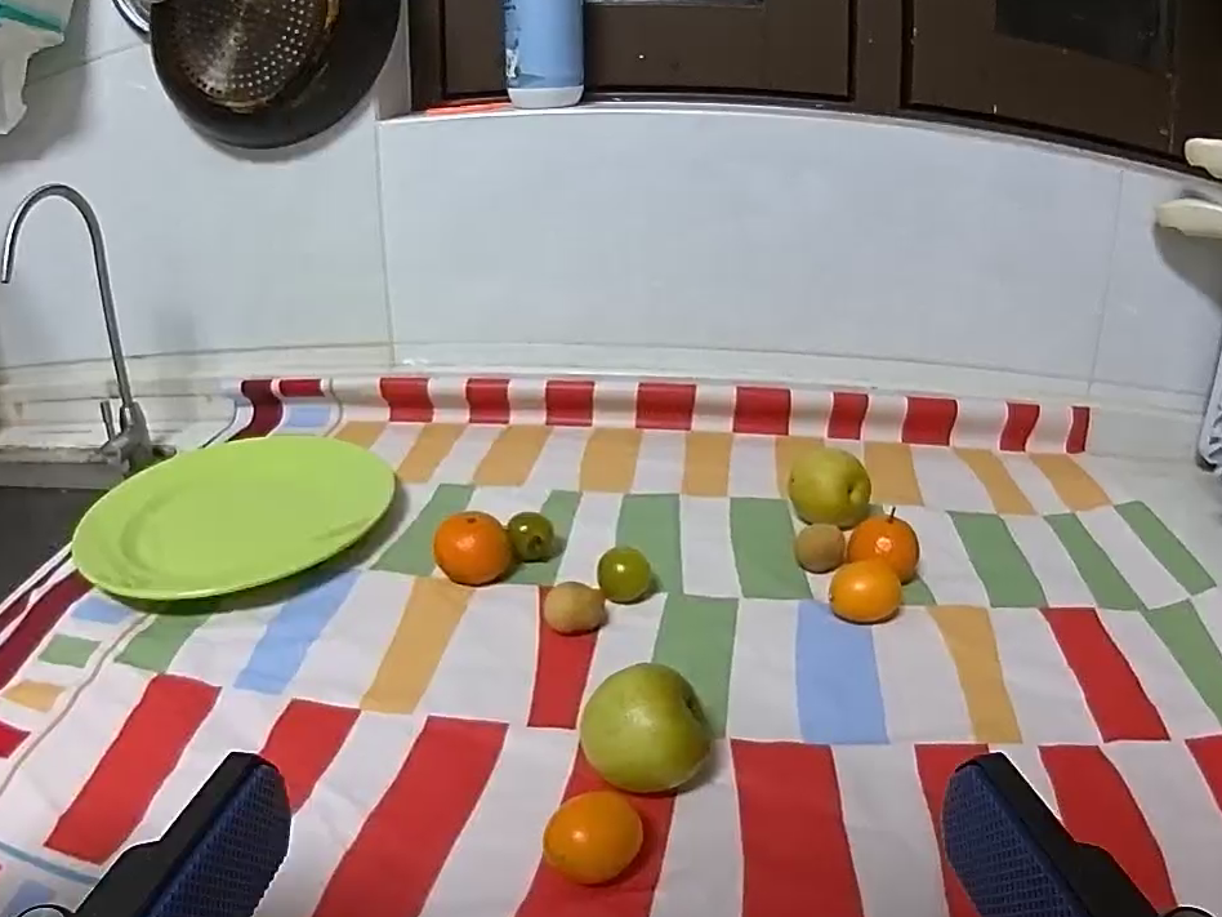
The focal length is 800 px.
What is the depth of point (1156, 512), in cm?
49.4
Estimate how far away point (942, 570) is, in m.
0.44
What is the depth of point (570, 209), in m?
0.57
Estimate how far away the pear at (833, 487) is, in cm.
49.1
